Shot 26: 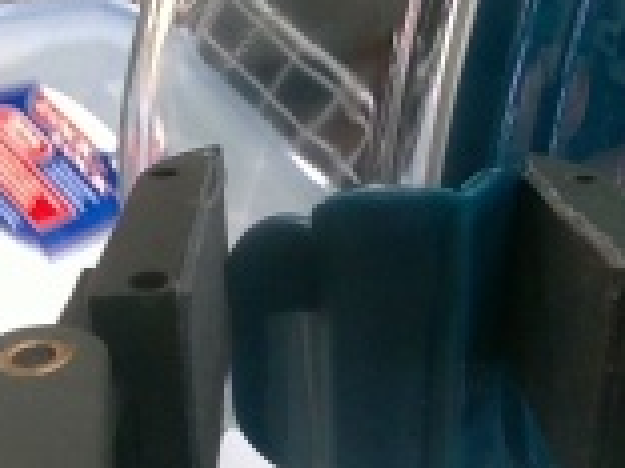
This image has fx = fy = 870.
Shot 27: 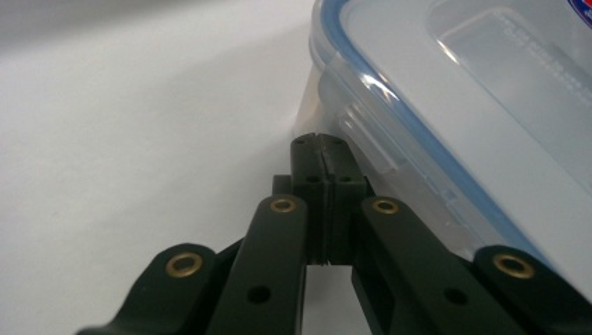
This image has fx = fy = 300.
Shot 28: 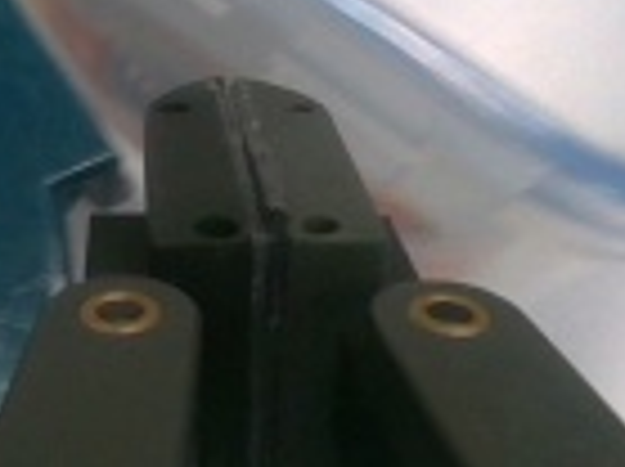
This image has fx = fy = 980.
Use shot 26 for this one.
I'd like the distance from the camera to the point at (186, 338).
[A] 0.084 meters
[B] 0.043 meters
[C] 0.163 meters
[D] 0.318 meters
A
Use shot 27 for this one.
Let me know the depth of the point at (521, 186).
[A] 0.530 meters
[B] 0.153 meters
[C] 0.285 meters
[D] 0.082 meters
B
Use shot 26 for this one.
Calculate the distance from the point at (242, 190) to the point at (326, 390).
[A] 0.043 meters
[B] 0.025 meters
A
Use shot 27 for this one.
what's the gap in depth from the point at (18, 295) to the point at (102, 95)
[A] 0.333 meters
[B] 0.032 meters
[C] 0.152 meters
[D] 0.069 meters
B
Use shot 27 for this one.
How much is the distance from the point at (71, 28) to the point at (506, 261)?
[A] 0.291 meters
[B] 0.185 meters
B
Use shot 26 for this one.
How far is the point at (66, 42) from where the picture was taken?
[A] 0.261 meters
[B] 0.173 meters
A
